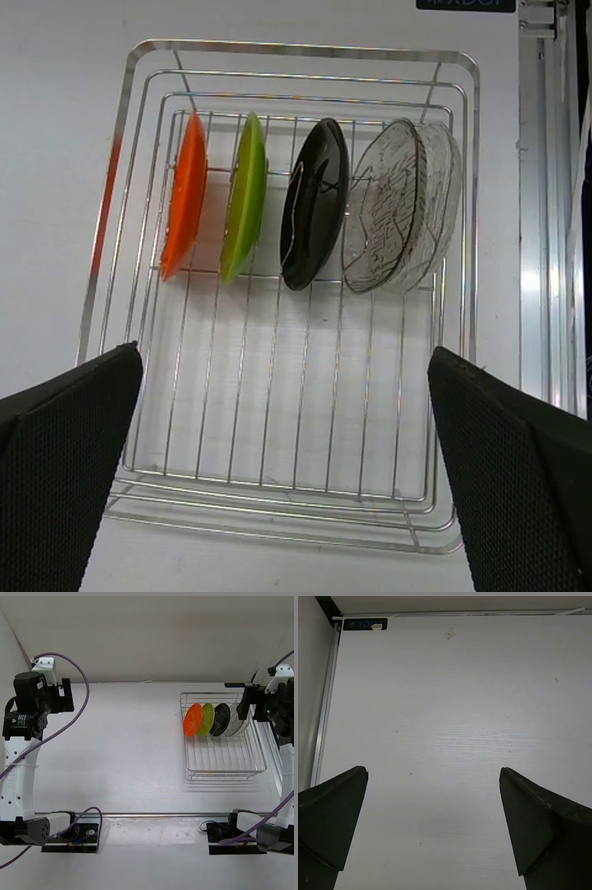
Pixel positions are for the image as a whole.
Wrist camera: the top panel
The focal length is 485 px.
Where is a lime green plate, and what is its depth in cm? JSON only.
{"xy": [242, 195], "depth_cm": 36.9}
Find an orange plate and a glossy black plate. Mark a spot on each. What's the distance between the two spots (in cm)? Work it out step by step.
Orange plate: at (183, 197), depth ≈ 37.7 cm
Glossy black plate: at (312, 204), depth ≈ 40.9 cm
Gap across the image ≈ 10.2 cm
Depth gap = 40.9 - 37.7 = 3.2 cm
Straight-line distance = √(gap across the image² + depth gap²) = √(10.2² + 3.2²) = 10.7 cm
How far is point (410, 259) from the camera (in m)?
0.361
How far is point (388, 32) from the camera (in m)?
0.533
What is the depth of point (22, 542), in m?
0.087
